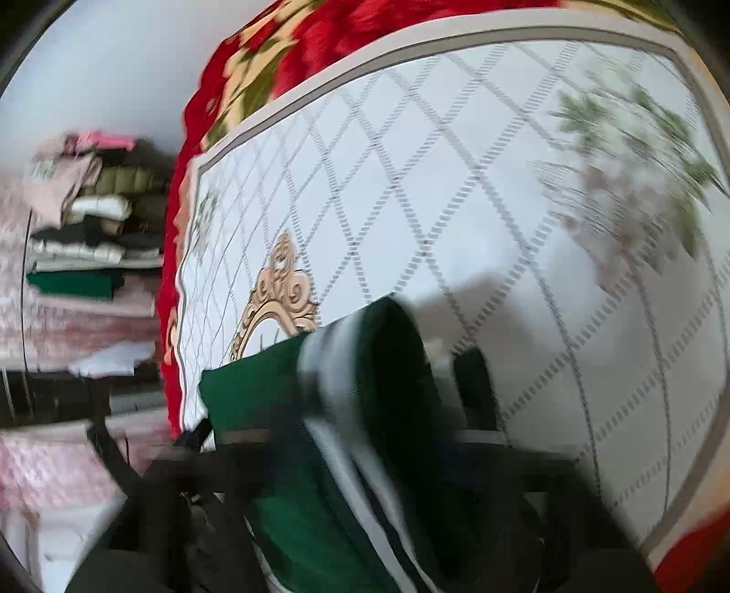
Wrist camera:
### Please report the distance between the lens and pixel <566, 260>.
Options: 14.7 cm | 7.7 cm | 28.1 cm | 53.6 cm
7.7 cm

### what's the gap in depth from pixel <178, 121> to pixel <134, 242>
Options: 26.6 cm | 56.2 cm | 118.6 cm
26.6 cm

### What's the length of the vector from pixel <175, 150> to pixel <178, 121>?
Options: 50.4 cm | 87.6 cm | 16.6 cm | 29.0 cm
29.0 cm

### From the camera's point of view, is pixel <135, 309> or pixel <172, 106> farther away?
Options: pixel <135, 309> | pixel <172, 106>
pixel <135, 309>

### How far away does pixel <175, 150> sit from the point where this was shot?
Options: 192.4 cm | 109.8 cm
109.8 cm

